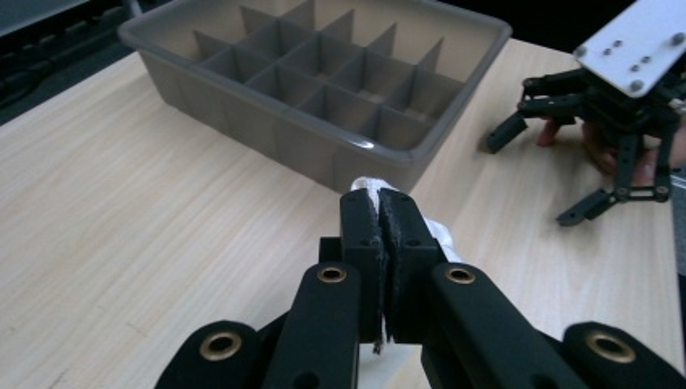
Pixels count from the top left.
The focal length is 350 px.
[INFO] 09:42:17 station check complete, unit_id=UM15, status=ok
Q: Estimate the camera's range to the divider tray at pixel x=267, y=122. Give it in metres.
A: 0.285
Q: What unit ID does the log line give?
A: UM15
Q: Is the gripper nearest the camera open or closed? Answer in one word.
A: Closed
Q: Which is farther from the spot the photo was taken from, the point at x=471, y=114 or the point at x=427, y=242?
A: point at x=471, y=114
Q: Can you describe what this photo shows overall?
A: A black robot gripper reaches over a light wood-grain table, with something white and soft-looking at its fingertips. Beyond it sits a grey translucent box split into square compartments. On the right is another black jointed gripper with a white plate on top, and part of a hand is visible behind it.
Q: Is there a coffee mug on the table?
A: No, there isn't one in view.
